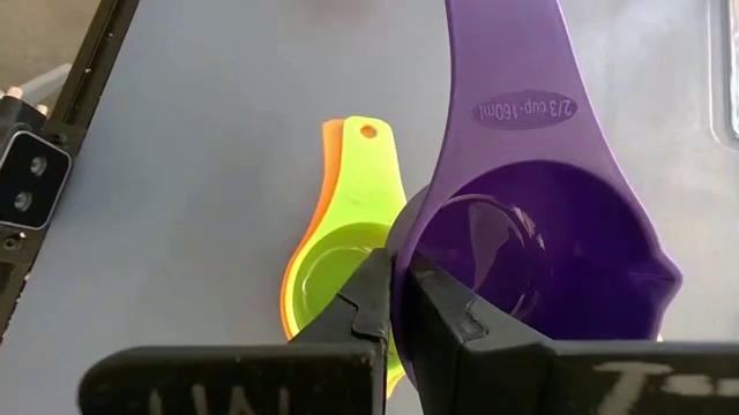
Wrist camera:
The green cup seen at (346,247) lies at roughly 196 mm from the camera.
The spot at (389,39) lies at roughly 283 mm from the camera.
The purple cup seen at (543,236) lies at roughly 134 mm from the camera.
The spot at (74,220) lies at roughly 210 mm from the camera.
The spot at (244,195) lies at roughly 237 mm from the camera.
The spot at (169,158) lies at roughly 228 mm from the camera.
